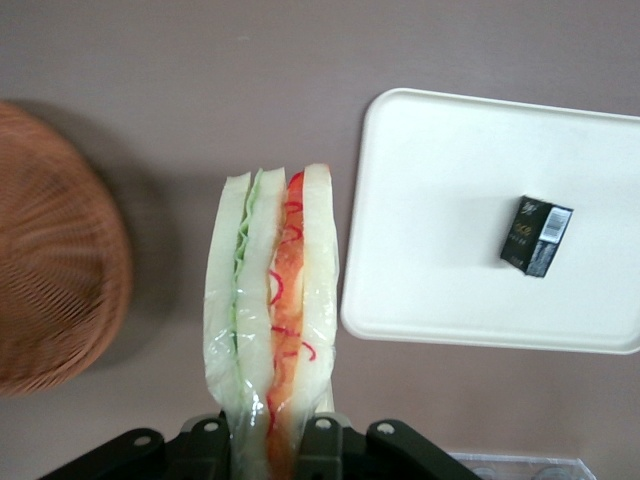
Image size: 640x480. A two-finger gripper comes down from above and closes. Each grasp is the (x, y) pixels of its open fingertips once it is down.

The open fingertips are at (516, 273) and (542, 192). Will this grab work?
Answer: Yes

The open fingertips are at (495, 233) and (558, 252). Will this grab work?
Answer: Yes

